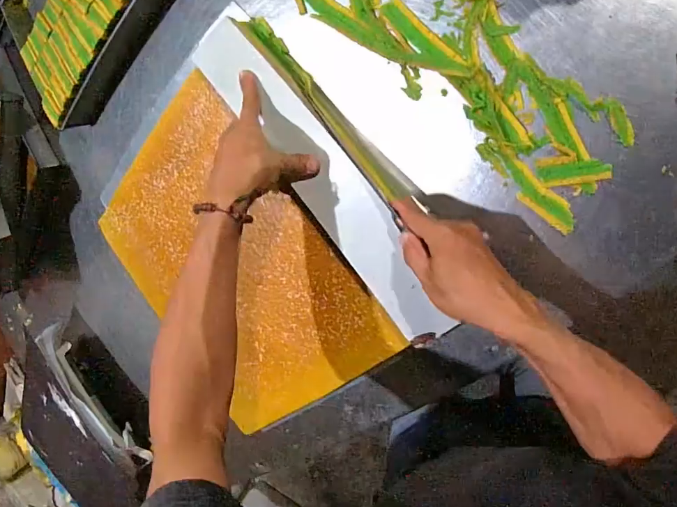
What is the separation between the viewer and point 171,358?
317mm

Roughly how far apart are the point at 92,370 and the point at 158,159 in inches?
22.22

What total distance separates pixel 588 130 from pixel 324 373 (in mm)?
419

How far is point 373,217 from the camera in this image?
43.1 centimetres

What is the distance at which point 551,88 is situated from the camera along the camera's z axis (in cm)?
36.7

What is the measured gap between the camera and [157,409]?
0.303 metres

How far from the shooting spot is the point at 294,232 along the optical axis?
1.636 feet

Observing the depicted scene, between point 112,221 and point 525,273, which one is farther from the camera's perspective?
point 112,221

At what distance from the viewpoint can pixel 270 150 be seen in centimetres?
39.6

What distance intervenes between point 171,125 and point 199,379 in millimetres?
363

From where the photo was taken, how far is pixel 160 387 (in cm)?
31.0

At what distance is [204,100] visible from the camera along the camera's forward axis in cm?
50.0

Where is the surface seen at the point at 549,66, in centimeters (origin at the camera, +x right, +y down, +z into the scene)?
(20.9, -19.1, 36.3)

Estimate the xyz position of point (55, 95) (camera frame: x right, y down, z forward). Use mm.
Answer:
(-454, -262, 546)

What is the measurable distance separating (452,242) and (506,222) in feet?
0.389

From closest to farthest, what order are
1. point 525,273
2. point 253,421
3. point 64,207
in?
point 525,273
point 253,421
point 64,207

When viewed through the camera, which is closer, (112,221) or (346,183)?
(346,183)

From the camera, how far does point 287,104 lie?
1.440ft

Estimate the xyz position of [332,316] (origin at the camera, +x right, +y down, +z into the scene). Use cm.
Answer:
(-0.7, 7.5, 50.3)

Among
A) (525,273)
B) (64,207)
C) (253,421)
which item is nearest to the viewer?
(525,273)

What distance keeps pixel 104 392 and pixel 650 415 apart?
1000mm

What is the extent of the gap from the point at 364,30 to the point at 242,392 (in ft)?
1.665

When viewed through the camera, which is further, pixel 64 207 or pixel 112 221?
pixel 64 207
